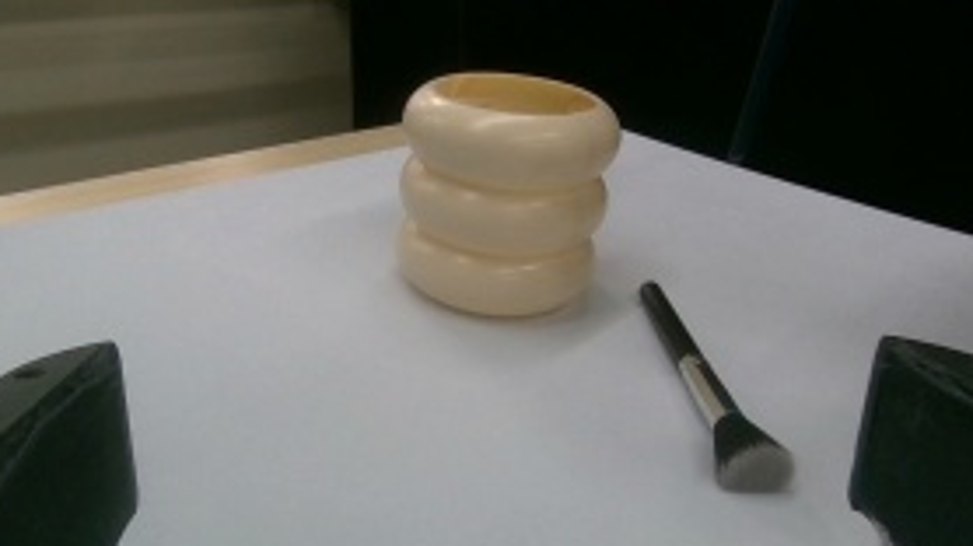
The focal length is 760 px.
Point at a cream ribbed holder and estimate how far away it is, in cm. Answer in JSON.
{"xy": [512, 134], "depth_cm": 31.8}
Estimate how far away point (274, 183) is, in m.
0.500
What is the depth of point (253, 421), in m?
0.284
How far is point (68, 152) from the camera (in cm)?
153.3
